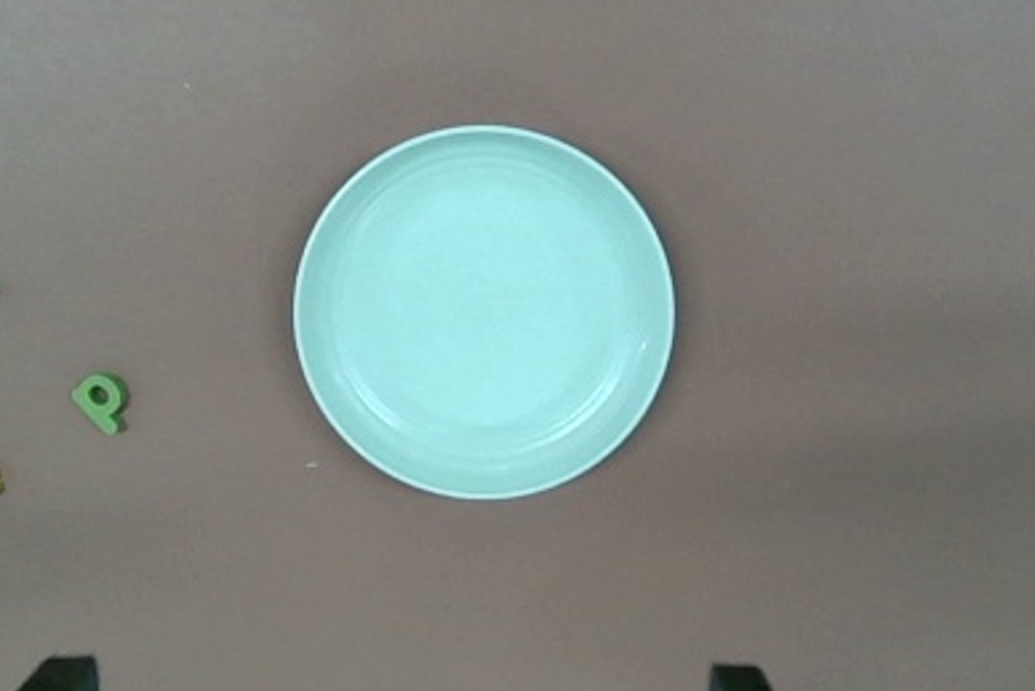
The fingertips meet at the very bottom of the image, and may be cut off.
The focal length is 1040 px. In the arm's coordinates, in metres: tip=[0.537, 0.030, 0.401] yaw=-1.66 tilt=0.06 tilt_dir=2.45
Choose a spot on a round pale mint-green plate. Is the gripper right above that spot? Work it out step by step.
Round pale mint-green plate: pixel (484, 278)
Spot straight below the gripper: (478, 300)
Offset right in the picture ~ 0.003 m
Offset up in the picture ~ 0.012 m
Picture right, in the arm's axes = (cos(yaw), sin(yaw)) = (cos(-1.66), sin(-1.66)) = (-0.089, -0.996)
Picture up, in the arm's axes = (-sin(yaw), cos(yaw)) = (0.996, -0.089)
Move = offset right * picture right + offset up * picture up = 0.003 * (-0.089, -0.996) + 0.012 * (0.996, -0.089) = (0.012, -0.004) m
Goal = tip + move = (0.537, 0.030) + (0.012, -0.004) = (0.549, 0.026) m
Distance to move = sqrt(0.012**2 + (-0.004)**2) = 0.013 m
Lined up (within 0.02 m)? 0.013 < 0.02, so yes
